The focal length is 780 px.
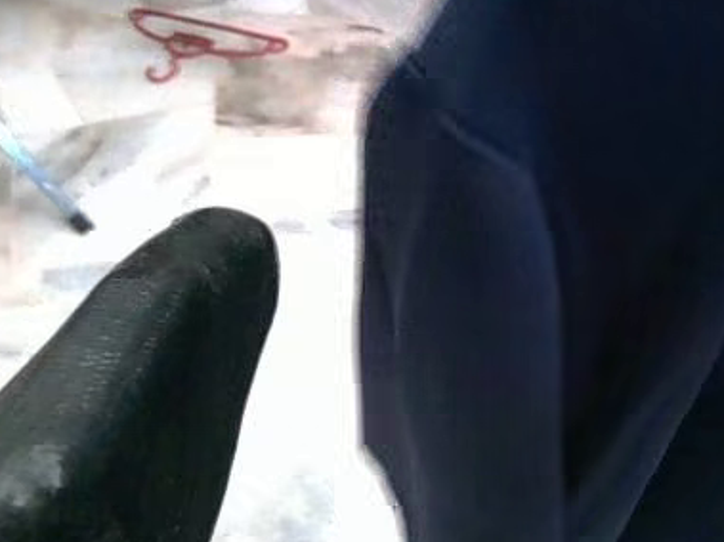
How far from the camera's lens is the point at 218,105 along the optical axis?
1311 mm

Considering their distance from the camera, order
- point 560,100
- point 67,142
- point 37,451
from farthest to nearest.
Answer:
point 67,142
point 560,100
point 37,451

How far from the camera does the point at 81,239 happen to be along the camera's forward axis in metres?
1.176

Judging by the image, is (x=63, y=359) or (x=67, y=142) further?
(x=67, y=142)

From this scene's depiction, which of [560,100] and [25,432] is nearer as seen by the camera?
[25,432]

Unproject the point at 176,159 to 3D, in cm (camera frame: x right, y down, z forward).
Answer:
(-28.8, -17.9, 124.6)

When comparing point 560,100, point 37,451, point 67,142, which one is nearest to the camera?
point 37,451

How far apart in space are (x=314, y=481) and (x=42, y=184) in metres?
0.584

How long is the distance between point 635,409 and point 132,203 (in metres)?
1.148

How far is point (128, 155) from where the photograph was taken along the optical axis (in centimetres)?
126.8

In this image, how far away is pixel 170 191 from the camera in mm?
1206

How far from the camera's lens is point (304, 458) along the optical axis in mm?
944

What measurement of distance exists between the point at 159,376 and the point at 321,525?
2.868 ft

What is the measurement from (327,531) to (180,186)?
0.576 meters

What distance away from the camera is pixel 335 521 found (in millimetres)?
900

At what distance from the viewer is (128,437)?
6.6 centimetres

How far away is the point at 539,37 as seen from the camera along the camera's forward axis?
0.089 meters

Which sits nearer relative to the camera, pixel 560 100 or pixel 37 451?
pixel 37 451

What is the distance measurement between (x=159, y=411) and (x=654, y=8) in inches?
2.70

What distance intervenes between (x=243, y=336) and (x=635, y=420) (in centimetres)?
7.7

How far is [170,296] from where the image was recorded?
0.076 m

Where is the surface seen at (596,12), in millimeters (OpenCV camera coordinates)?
(27, -30, 85)

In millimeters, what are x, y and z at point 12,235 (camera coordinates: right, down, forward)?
(-508, -56, 1202)
